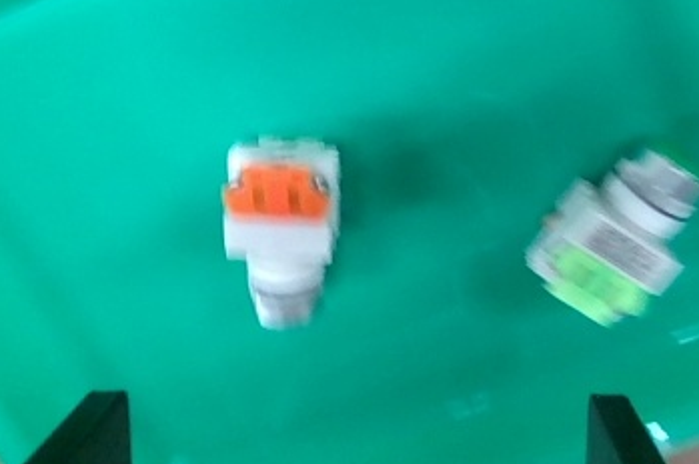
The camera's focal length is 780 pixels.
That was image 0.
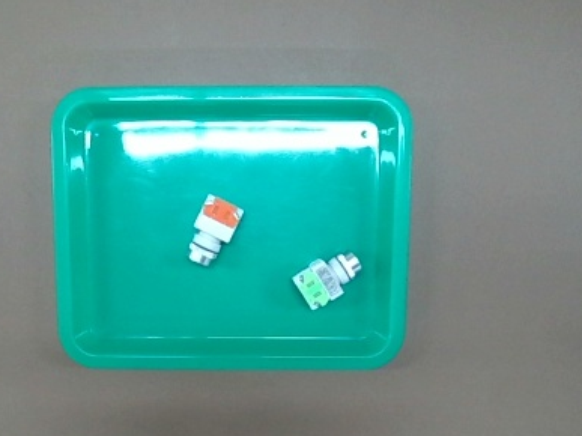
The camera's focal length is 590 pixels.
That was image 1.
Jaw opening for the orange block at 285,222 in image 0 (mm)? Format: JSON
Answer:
{"estimate_mm": 38}
